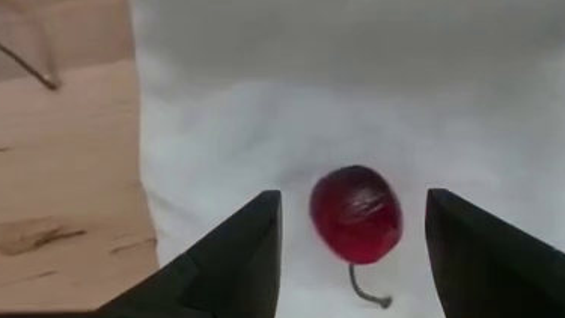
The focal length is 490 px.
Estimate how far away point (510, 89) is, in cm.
11.7
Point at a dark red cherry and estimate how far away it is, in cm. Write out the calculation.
Position in the image: (353, 213)
Endpoints: (337, 252), (402, 213)
Apparent span = √((402 - 337)² + (252 - 213)²) = 76 px
Real span ≈ 1.9 cm
Distance from the camera = focal length × real span / apparent span = 490 × 1.9 / 76 = 12.2 cm
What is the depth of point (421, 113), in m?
0.119
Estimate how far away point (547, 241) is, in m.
0.139
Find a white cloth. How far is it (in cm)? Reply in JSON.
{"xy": [455, 80], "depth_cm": 11.6}
